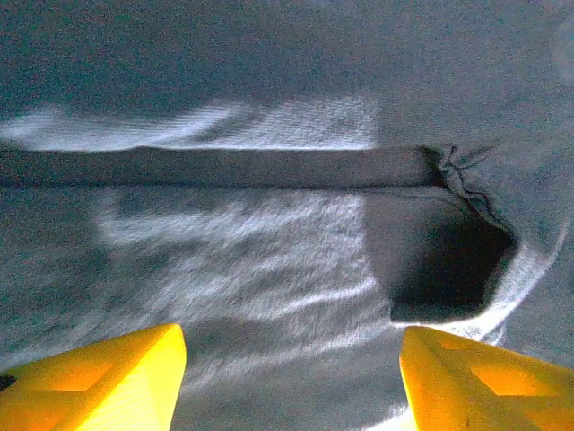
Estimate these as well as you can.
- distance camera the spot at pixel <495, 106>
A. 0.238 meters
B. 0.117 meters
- B
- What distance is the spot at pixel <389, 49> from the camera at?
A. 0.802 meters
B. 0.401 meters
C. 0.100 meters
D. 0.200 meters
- C
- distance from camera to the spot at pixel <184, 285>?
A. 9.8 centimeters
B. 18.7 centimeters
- A
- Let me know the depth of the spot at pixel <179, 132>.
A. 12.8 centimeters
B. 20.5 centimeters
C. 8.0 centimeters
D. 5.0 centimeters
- C
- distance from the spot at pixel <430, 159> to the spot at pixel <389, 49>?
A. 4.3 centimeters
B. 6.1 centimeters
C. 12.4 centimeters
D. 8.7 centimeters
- A
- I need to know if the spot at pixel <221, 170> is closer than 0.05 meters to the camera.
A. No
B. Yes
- A
